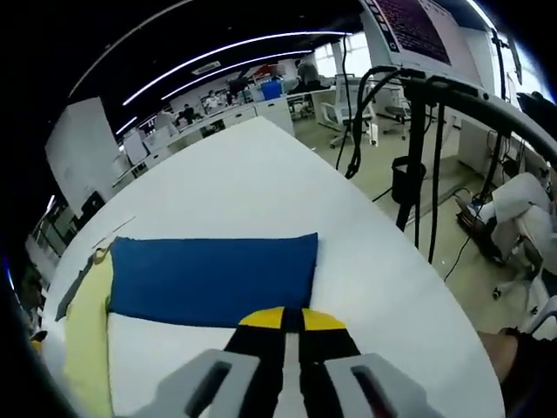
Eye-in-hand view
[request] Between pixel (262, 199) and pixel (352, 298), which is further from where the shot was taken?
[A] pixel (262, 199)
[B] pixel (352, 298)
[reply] [A] pixel (262, 199)
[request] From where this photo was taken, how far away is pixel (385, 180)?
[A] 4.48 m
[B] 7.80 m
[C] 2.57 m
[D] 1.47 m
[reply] [D] 1.47 m
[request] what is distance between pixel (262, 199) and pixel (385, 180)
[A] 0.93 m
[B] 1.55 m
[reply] [B] 1.55 m
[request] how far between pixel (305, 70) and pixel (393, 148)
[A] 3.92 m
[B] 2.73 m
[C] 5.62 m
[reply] [B] 2.73 m
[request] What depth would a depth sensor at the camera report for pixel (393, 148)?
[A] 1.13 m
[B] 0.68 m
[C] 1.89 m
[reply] [C] 1.89 m
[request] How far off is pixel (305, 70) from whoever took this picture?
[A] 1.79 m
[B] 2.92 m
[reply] [B] 2.92 m
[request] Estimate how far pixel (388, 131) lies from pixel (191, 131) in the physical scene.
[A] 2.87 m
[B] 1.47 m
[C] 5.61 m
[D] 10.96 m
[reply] [A] 2.87 m
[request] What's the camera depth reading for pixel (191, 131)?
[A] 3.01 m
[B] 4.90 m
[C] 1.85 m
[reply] [C] 1.85 m
